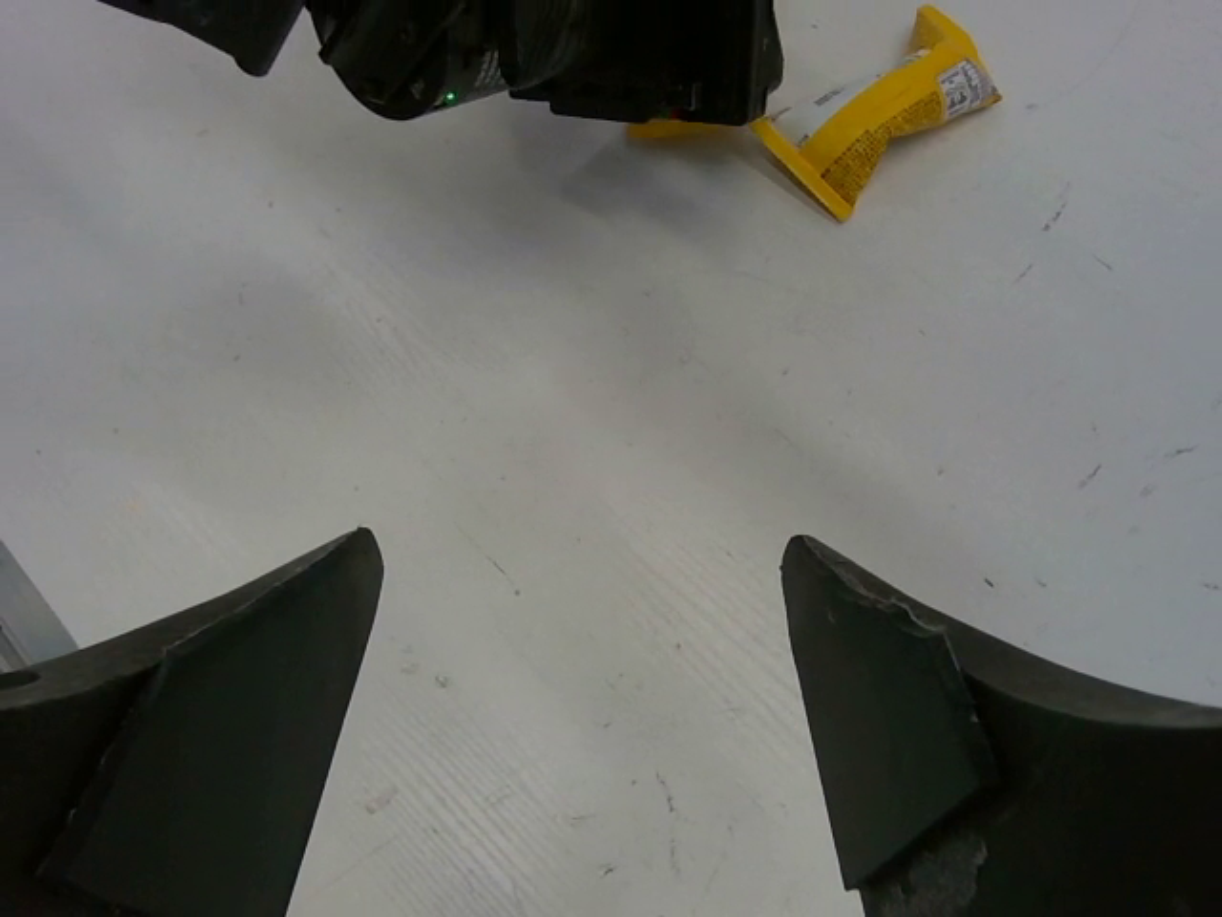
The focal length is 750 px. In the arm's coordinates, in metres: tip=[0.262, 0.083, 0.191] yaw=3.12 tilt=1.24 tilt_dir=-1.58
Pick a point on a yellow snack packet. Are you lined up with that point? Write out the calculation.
Yellow snack packet: at (829, 138)
Going straight down, the gripper lands at: (608, 652)
Offset right in the picture ≈ 0.106 m
Offset up in the picture ≈ 0.240 m
Picture right, in the arm's axes = (cos(yaw), sin(yaw)) = (cos(3.12), sin(3.12)) = (-1.000, 0.022)
Picture up, in the arm's axes = (-sin(yaw), cos(yaw)) = (-0.022, -1.000)
Move = offset right · picture right + offset up · picture up = 0.106 · (-1.000, 0.022) + 0.240 · (-0.022, -1.000) = (-0.111, -0.238) m
Target = tip + move = (0.262, 0.083) + (-0.111, -0.238) = (0.151, -0.155) m
Length of the move = √((-0.111)² + (-0.238)²) = 0.263 m
Lined up (within 0.02 m)? 0.263 ≥ 0.02, so no
